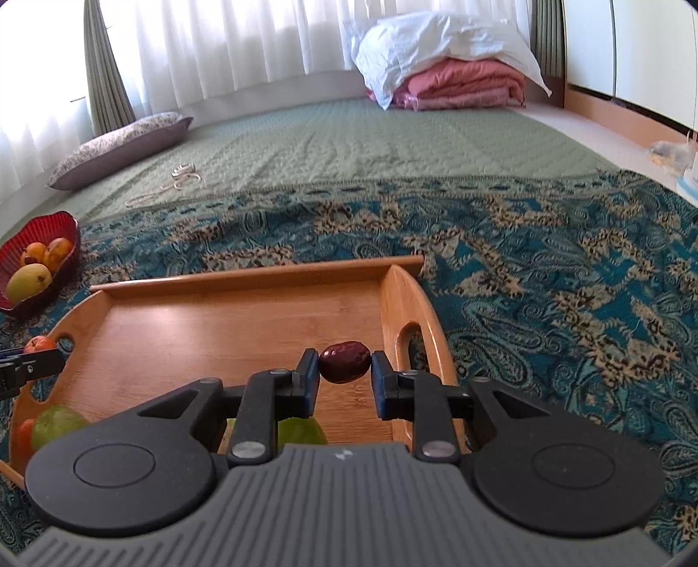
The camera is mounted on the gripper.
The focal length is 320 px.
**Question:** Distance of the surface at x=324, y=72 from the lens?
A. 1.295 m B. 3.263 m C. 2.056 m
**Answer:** A

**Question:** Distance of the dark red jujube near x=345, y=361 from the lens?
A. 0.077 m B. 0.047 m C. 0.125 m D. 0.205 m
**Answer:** C

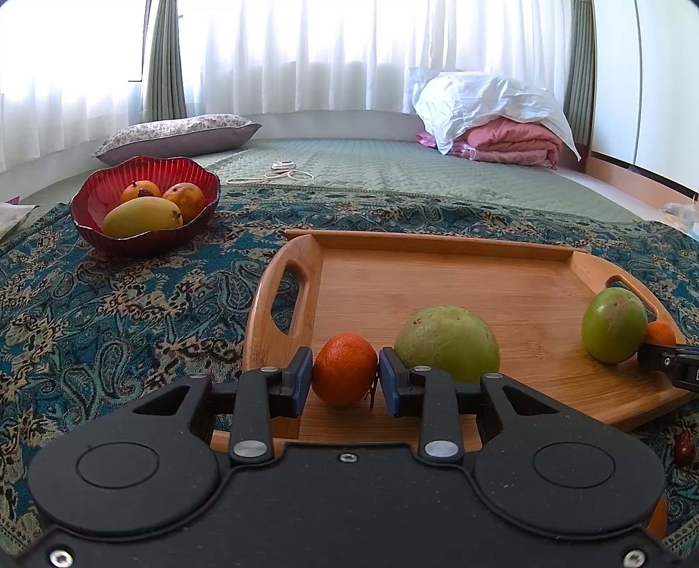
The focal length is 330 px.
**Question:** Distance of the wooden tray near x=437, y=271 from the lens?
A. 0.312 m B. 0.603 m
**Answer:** A

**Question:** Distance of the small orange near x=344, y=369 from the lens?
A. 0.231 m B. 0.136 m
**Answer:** B

